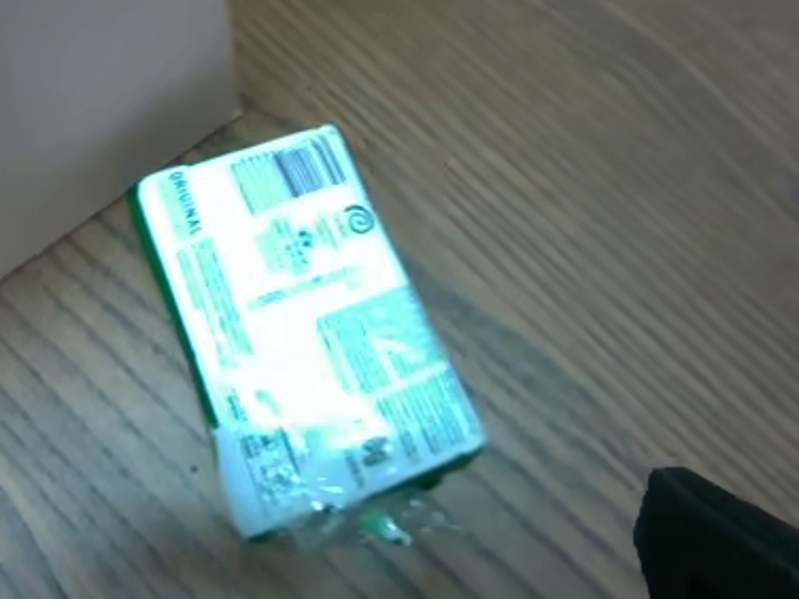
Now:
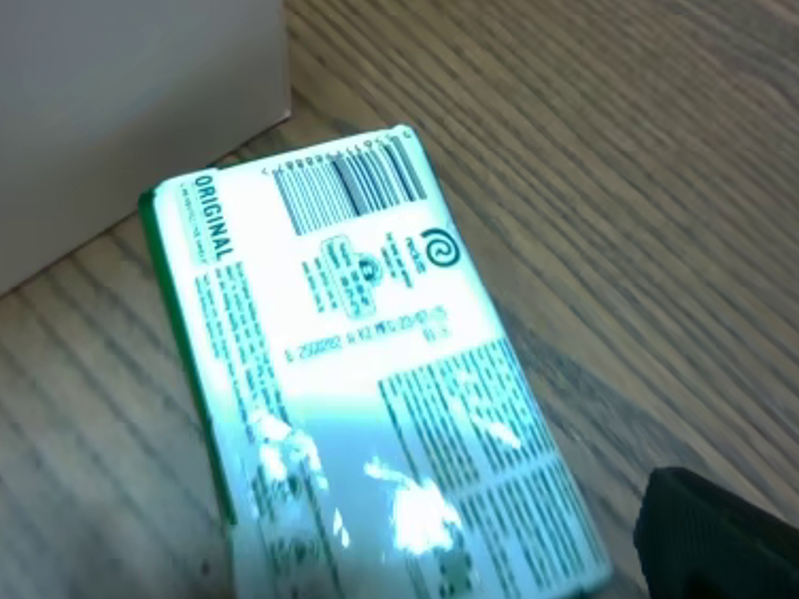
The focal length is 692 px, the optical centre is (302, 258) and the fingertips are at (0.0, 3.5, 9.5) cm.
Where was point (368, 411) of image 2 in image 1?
[309, 342]
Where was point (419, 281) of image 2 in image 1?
[343, 245]
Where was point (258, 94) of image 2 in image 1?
[214, 102]
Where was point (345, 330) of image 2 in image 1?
[290, 284]
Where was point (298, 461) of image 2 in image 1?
[261, 380]
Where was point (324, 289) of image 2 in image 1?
[273, 255]
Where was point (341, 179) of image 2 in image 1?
[282, 170]
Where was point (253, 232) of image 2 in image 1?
[217, 214]
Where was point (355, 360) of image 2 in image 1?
[299, 305]
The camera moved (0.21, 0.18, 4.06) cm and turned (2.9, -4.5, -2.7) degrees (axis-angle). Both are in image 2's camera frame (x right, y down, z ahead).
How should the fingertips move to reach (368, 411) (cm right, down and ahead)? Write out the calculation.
Same point in image 1: (309, 342)
Lens distortion: small
With the camera's turn undone = (309, 342) rotated by (-2.9, 4.5, 2.7) degrees = (359, 380)
Shift in y = 380 - 411 = -31 px
Pixels from centre = 380 - 258 = 122 px
Depth = (focal length * move down - pixels from centre * move ahead) / shift = (692 * 0.18 - 122 * 4.06) / (-31) = (124.56 - 495.32) / (-31) = -370.76 / (-31) = 12.0 cm
Right of the camera = (x - centre x) * depth / focal length = (368 - 302) * 12.0 / 692 = 1.1 cm
Down from the camera = (y - centre y) * depth / focal length = (411 - 258) * 12.0 / 692 = 2.7 cm
Offset = (right, down, depth) - fingertips = (1.1, 2.7, 12.0) - (0.0, 3.5, 9.5) = (1.1, -0.8, 2.5) cm
Between the fingers? no
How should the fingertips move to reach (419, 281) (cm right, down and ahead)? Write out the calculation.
Same point in image 1: (343, 245)
Lens distortion: small
With the camera's turn undone = (343, 245) rotated by (-2.9, 4.5, 2.7) degrees = (398, 283)
Shift in x = 398 - 419 = -21 px
Pixels from centre = 398 - 302 = 96 px
Depth = (focal length * move right - pixels from centre * move ahead) / shift = (692 * 0.21 - 96 * 4.06) / (-21) = (145.32 - 389.76) / (-21) = -244.44 / (-21) = 11.6 cm
Right of the camera = (x - centre x) * depth / focal length = (419 - 302) * 11.6 / 692 = 2.0 cm
Down from the camera = (y - centre y) * depth / focal length = (281 - 258) * 11.6 / 692 = 0.4 cm
Offset = (right, down, depth) - fingertips = (2.0, 0.4, 11.6) - (0.0, 3.5, 9.5) = (2.0, -3.1, 2.1) cm
Between the fingers? no
